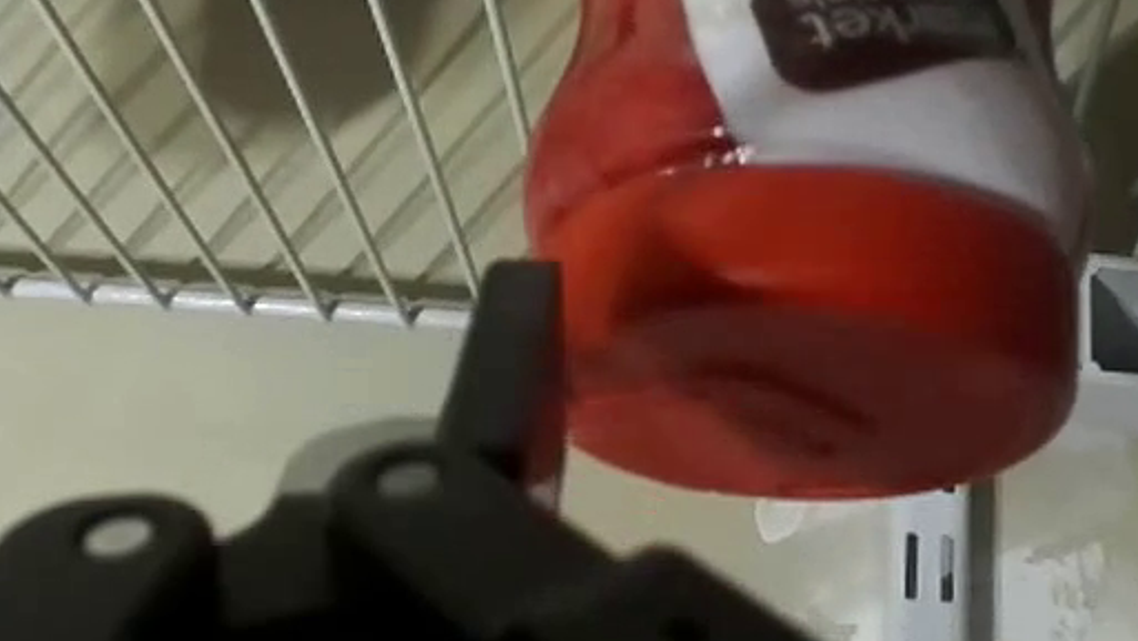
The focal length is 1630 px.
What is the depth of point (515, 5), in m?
0.349
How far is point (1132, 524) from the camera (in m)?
0.488
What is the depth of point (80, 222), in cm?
46.1
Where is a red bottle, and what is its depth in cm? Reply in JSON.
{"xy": [806, 182], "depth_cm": 17.2}
